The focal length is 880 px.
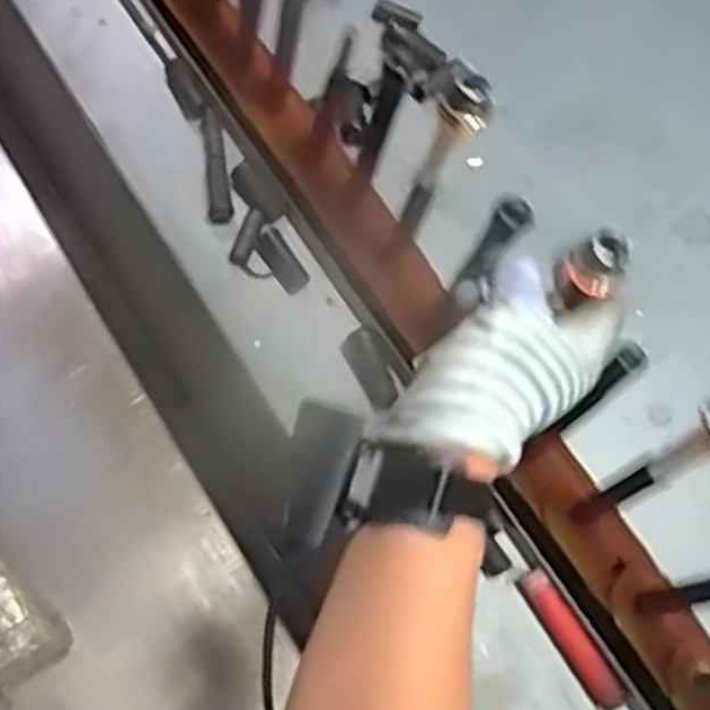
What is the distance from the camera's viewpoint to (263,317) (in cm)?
62.7

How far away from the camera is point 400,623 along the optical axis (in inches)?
15.16

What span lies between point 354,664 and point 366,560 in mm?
47

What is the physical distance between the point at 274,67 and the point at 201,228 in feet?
0.46

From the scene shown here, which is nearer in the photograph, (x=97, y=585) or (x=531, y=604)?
(x=531, y=604)

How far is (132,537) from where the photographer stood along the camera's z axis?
0.74 m

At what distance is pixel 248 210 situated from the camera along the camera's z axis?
2.119ft

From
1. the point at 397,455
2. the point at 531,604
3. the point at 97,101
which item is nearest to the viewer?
the point at 397,455

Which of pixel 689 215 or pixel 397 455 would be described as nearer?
pixel 397 455

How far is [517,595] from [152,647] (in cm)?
32.5

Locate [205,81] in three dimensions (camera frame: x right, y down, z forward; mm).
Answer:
(-120, -214, 686)

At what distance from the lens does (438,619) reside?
389 millimetres

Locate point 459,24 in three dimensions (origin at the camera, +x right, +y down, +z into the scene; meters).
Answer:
(0.087, -0.295, 0.817)

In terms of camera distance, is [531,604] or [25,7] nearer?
[531,604]

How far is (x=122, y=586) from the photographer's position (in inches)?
28.63

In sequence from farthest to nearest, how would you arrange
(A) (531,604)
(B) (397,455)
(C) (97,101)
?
(C) (97,101) → (A) (531,604) → (B) (397,455)

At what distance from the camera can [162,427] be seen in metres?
0.76

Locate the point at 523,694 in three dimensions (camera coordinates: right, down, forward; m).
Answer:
(0.099, 0.208, 0.557)

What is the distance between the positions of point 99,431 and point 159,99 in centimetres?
28.9

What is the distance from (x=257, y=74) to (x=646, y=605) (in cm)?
45.7

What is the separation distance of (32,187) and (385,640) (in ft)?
2.05

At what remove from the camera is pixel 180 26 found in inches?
27.53

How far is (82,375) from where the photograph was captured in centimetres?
77.5
